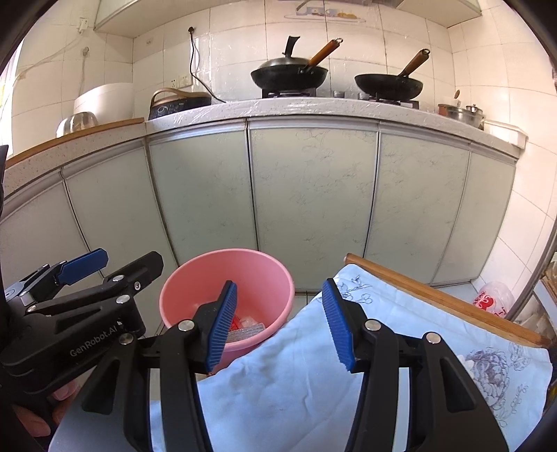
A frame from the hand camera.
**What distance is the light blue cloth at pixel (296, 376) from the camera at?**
About 0.210 meters from the camera.

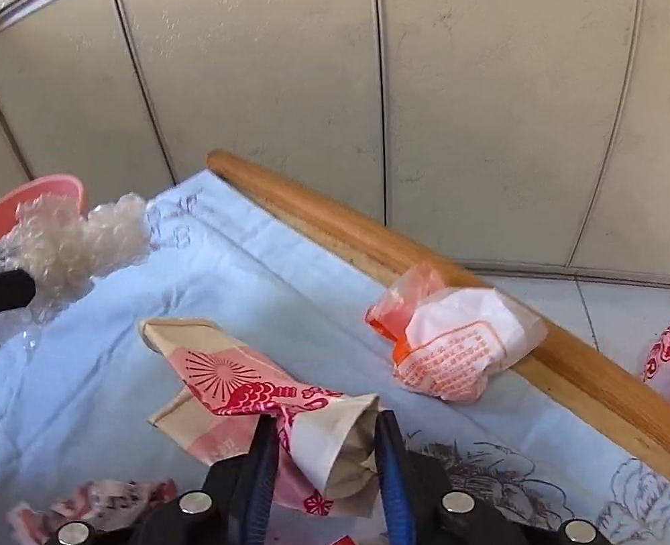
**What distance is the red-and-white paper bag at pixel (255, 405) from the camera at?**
About 0.118 meters from the camera.

